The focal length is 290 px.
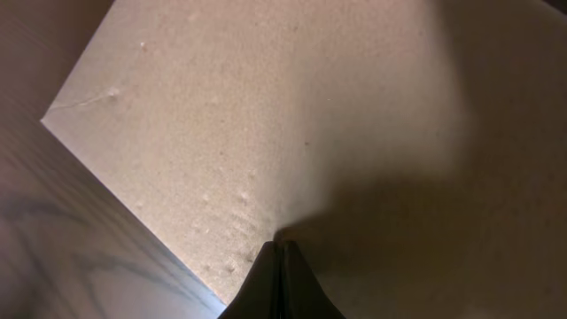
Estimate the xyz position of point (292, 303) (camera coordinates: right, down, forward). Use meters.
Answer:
(0.002, 0.029, 0.058)

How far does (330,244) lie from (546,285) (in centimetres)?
5.9

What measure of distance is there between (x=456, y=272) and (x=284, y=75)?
3.07 inches

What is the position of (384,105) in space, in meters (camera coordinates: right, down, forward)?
(0.031, -0.016, 0.086)

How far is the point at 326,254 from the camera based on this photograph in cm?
9.0

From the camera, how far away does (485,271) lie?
81 mm

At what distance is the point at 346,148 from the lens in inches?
3.46

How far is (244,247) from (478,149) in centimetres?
7.7

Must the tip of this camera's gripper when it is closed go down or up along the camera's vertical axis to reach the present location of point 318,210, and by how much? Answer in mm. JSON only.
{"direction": "up", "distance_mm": 19}

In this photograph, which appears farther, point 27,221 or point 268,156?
point 27,221

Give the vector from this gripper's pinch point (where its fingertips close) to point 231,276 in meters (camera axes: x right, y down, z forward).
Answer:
(-0.016, 0.005, 0.002)

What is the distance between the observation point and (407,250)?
0.085 meters

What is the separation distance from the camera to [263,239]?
0.307 ft

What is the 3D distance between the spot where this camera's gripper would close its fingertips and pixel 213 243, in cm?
2.3

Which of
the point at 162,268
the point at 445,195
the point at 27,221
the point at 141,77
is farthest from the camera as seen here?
the point at 27,221

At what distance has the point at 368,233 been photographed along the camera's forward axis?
0.285 feet

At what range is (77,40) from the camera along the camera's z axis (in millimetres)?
231

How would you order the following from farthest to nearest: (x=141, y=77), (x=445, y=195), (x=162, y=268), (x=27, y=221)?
1. (x=27, y=221)
2. (x=162, y=268)
3. (x=141, y=77)
4. (x=445, y=195)

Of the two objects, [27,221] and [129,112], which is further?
[27,221]

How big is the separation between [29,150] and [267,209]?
10.24 inches

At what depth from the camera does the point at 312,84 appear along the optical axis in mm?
90

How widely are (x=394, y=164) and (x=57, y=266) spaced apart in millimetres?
286

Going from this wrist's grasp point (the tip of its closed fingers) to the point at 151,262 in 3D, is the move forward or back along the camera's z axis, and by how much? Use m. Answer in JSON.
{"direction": "forward", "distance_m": 0.127}

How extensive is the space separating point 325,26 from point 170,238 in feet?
0.288

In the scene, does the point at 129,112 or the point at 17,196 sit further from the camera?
the point at 17,196

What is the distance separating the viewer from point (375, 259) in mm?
87

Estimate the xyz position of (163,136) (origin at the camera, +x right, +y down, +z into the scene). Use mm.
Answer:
(-41, -8, 101)
